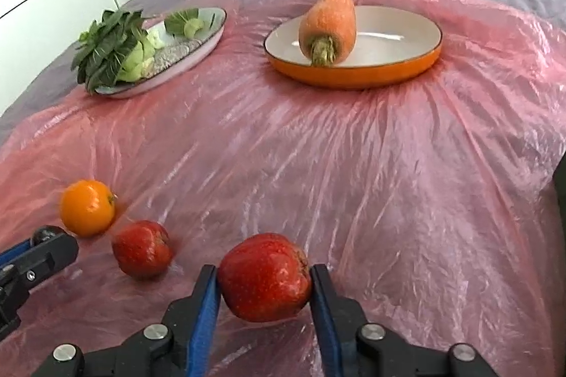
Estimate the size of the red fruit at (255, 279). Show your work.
True size ≈ 3.2 cm
Endpoints: (220, 286), (308, 270)
Size in the image = √((308 − 220)² + (286 − 270)²) = 89 px
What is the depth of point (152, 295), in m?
0.15
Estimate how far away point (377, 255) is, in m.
0.13
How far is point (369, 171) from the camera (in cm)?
15.6
